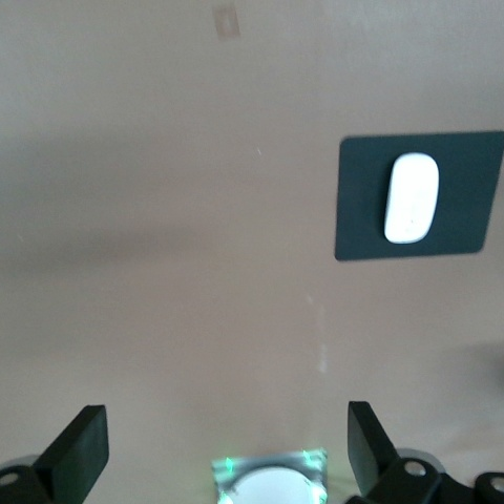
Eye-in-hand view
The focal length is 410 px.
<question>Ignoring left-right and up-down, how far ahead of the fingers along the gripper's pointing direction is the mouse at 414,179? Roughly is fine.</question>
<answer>34 centimeters.</answer>
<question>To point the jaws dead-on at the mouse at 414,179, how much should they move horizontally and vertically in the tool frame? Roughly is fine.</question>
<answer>Move 20 centimeters right and 13 centimeters up.</answer>
